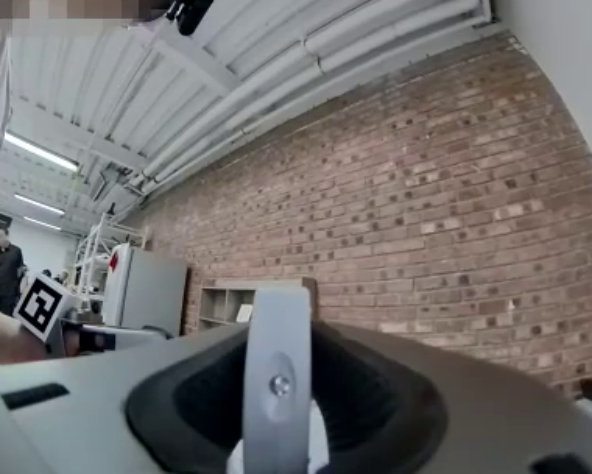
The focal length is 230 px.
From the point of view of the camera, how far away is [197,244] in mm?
2061

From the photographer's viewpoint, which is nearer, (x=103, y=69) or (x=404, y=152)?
(x=404, y=152)

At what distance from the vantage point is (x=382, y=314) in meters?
1.006

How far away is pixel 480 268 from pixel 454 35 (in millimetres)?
1376

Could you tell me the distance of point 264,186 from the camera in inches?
66.10

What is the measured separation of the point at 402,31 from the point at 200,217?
212.7 cm

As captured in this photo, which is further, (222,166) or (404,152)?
(222,166)

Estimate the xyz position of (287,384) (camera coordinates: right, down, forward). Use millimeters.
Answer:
(-3, 50, 74)

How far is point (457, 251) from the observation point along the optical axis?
2.859 ft

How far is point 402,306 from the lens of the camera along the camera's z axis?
0.961m

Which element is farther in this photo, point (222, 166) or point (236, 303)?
point (222, 166)

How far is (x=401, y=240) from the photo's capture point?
1.027m

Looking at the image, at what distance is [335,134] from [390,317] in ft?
3.562

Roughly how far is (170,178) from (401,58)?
2543 mm

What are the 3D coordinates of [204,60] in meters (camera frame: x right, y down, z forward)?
(-0.689, -1.320, 1.412)

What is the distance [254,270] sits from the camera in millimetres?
1538

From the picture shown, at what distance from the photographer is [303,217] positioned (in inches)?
54.96

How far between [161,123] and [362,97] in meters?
2.129

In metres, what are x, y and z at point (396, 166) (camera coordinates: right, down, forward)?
(0.512, -0.351, 1.109)

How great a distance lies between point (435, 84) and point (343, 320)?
134.8 cm

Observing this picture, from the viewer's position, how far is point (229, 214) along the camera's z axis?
1854 millimetres
